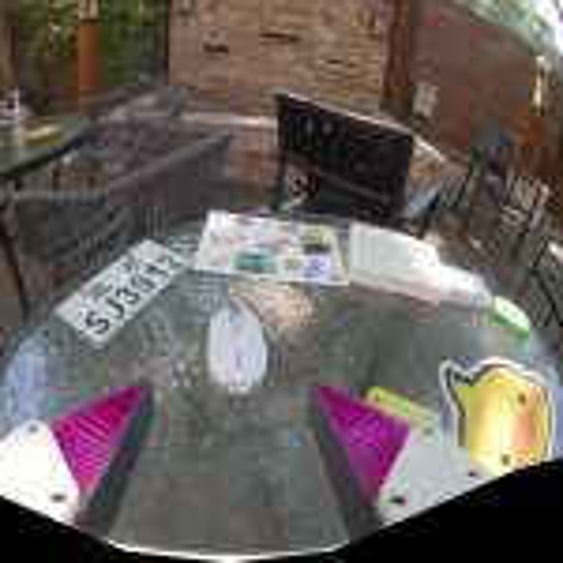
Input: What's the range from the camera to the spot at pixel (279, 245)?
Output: 49.2 centimeters
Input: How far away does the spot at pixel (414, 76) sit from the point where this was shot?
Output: 344.7 centimeters
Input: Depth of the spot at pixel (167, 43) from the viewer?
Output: 289.5 centimeters
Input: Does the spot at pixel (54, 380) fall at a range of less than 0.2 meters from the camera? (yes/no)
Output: no
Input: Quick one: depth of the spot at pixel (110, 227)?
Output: 92.5 centimeters
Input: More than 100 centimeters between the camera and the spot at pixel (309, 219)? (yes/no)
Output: no
